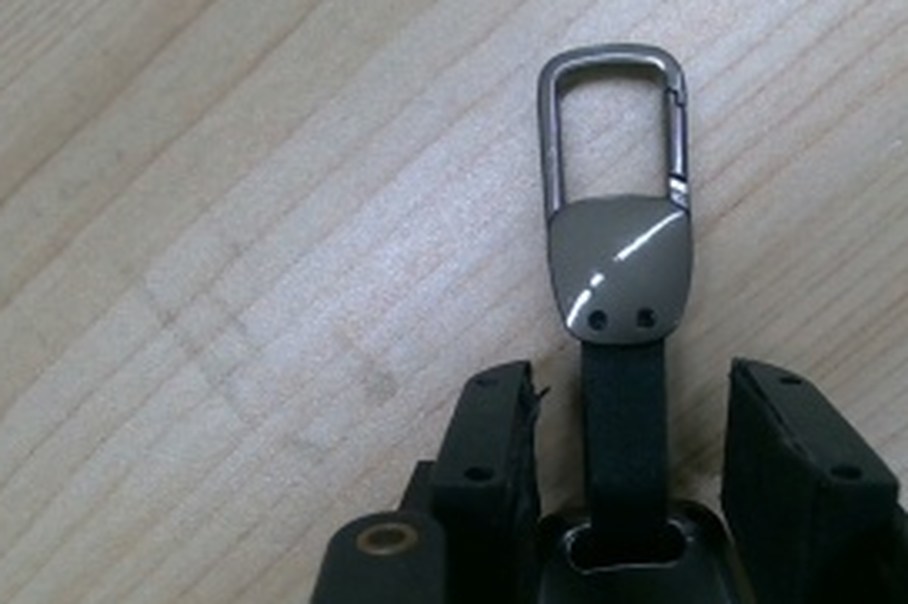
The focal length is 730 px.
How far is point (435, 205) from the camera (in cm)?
11.2
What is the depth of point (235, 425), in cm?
11.7
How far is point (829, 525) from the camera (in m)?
0.071
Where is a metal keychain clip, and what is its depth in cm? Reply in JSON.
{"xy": [619, 238], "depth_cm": 10.0}
